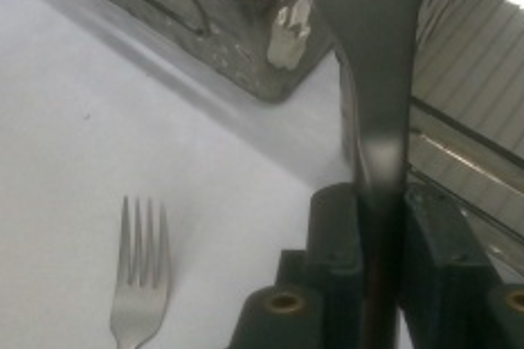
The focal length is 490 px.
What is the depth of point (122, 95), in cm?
25.7
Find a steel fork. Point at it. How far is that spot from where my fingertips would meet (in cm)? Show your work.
Where the fingertips would meet: at (373, 218), depth ≈ 11.2 cm
Steel fork: at (145, 264), depth ≈ 22.1 cm
Forward = object depth − fingertip depth = 22.1 − 11.2 = 10.9 cm
Right of the fingertips ≈ -9.5 cm
Down from the fingertips ≈ 2.8 cm
Distance = √(forward² + right² + down²) = √(10.9² + (-9.5)² + 2.8²) = 14.7 cm
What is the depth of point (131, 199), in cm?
23.4
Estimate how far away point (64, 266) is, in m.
0.22
